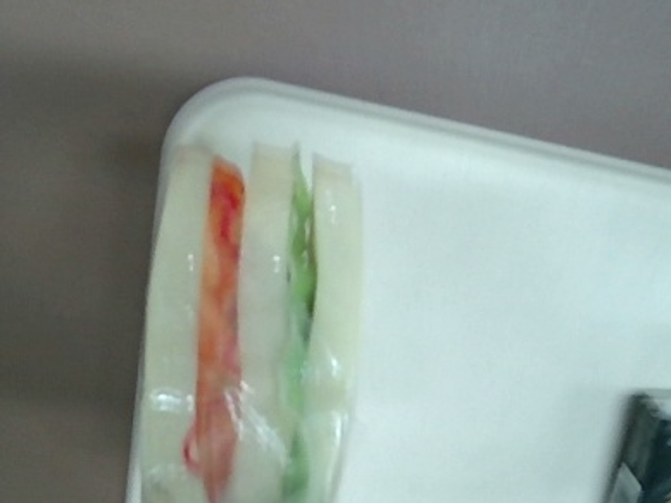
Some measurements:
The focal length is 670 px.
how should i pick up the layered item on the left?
gently, without squeezing it
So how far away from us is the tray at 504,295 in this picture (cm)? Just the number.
28.4
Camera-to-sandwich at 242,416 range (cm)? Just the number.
12.8
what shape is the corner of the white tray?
it's rounded rather than sharp.
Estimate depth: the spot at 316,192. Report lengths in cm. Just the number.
16.0
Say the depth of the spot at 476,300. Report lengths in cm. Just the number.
28.4
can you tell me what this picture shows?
a slightly blurry view of a wrapped sandwich with red and green fillings on a white tray, with part of a dark object at the lower right.
